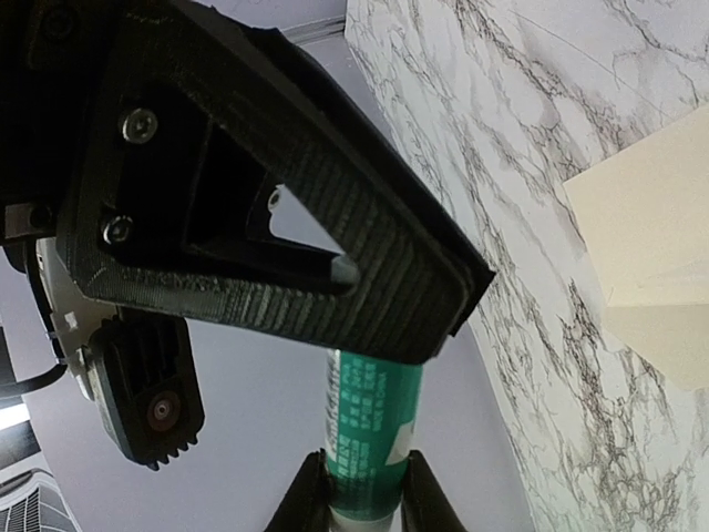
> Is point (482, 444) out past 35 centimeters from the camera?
Yes.
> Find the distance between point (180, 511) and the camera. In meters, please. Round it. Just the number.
0.58
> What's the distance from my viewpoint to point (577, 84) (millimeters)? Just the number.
210
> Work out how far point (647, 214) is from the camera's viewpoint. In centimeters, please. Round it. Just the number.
20
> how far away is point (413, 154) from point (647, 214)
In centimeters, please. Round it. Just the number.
42
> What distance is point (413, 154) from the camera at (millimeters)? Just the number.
578
